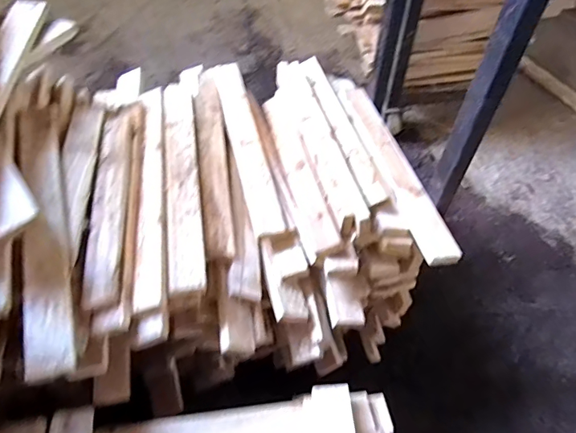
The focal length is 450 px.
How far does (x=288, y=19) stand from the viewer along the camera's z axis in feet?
6.933

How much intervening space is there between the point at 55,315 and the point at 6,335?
0.502ft

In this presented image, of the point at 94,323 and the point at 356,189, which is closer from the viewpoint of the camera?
the point at 94,323

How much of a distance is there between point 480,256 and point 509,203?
1.023 ft

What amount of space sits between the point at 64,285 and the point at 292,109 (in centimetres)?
59.9

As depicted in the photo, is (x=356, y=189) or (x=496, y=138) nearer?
(x=356, y=189)

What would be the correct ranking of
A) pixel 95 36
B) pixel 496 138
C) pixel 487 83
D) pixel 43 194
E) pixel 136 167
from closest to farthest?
pixel 487 83, pixel 43 194, pixel 136 167, pixel 496 138, pixel 95 36

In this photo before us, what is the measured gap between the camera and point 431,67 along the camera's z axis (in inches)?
57.03

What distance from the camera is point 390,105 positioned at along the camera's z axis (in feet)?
5.084

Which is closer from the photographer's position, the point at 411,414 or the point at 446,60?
the point at 411,414

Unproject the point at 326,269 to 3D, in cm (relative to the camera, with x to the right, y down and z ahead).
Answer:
(6.4, 8.8, 75.1)

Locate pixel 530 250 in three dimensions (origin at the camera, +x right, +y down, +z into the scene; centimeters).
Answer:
(74.6, 10.5, 140.5)

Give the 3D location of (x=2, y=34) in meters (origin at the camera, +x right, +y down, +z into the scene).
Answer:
(-0.481, -0.307, 0.743)

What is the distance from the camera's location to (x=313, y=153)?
88.4 cm

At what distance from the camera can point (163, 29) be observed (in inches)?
83.13

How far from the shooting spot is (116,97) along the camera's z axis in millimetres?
948

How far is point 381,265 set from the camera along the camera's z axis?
811mm

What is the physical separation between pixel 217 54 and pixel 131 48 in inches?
15.45

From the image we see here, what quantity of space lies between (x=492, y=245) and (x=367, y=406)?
880 mm

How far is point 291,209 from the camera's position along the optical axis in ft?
2.746

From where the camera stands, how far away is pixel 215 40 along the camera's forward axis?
2.075m

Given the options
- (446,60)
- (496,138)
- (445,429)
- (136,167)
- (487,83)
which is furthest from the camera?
(496,138)

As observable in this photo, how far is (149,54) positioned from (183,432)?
5.813 ft
